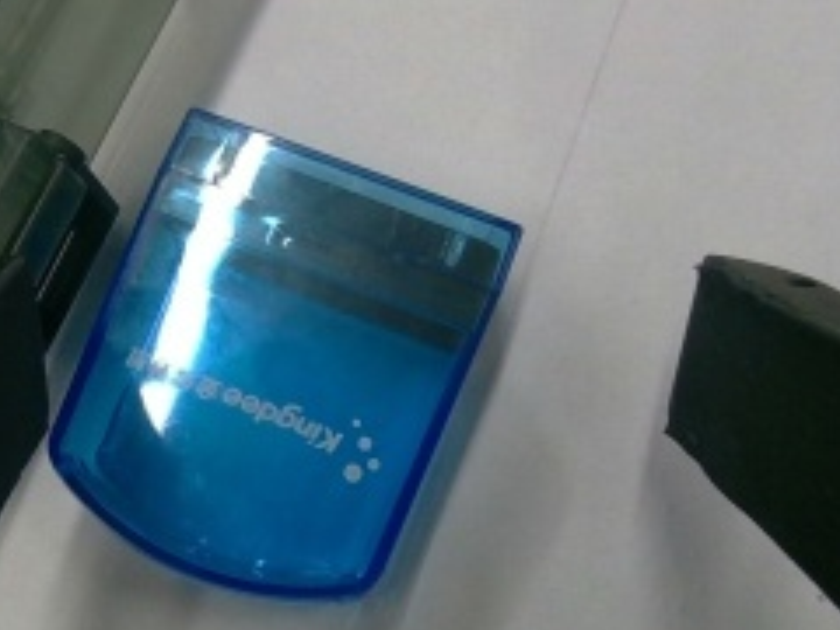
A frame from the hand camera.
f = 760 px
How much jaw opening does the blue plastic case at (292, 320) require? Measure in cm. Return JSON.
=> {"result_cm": 4.8}
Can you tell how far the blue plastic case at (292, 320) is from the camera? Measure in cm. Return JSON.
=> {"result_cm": 10.3}
